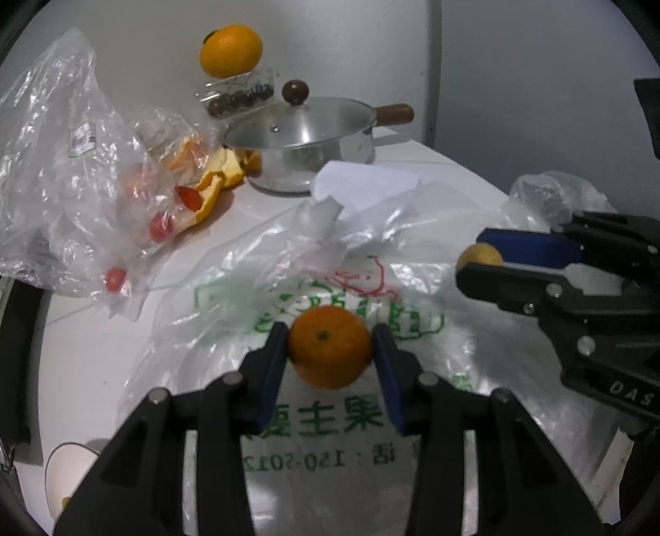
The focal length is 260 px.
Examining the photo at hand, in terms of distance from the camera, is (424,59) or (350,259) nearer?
(350,259)

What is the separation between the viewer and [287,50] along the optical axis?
0.37 meters

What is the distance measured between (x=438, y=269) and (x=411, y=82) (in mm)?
666

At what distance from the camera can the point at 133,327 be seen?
0.17 meters

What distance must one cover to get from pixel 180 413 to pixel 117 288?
19.1 centimetres

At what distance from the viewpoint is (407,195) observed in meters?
0.13

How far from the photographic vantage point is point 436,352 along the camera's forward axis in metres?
0.15

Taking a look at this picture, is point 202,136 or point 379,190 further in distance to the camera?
point 202,136

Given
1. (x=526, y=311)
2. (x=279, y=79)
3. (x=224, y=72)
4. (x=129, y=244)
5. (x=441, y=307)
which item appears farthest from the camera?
(x=279, y=79)

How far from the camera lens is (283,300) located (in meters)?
0.17

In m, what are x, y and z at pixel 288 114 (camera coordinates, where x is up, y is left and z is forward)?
(0.161, 0.043, 0.233)

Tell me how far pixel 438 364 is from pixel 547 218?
0.422 ft

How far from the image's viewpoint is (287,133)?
0.23 m

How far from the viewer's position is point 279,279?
14.4cm

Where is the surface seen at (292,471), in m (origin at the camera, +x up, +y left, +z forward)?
(-0.113, 0.021, 0.109)

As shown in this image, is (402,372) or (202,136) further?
(202,136)

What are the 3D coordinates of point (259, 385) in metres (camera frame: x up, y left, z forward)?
(-0.040, 0.024, 0.079)

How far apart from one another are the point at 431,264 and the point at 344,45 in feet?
1.81

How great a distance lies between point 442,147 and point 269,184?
391 millimetres

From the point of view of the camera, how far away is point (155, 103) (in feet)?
1.01

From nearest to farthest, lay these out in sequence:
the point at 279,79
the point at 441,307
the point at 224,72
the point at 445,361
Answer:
the point at 445,361 < the point at 441,307 < the point at 224,72 < the point at 279,79

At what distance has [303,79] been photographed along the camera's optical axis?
0.43m

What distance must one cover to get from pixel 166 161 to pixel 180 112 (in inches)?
7.54
